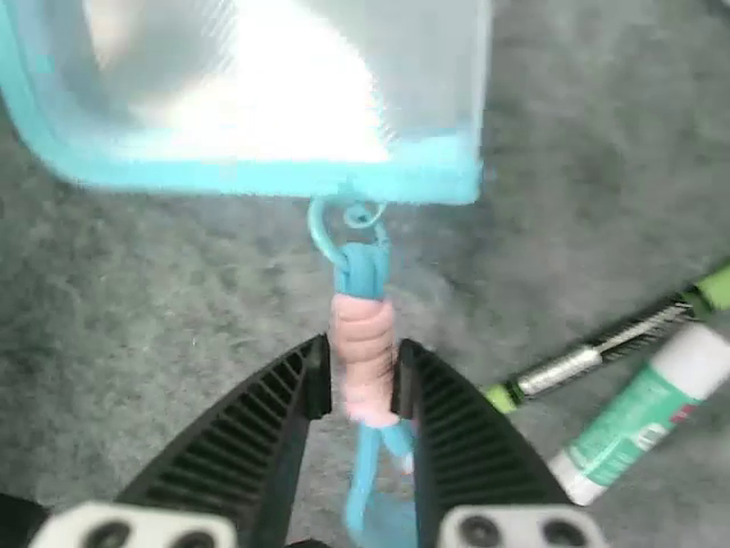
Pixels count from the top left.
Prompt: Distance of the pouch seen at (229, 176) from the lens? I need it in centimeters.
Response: 16.4

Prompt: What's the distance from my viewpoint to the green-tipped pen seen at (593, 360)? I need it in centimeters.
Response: 18.5

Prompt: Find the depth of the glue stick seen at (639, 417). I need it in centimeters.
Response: 18.4

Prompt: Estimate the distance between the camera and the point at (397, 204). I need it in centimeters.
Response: 16.9

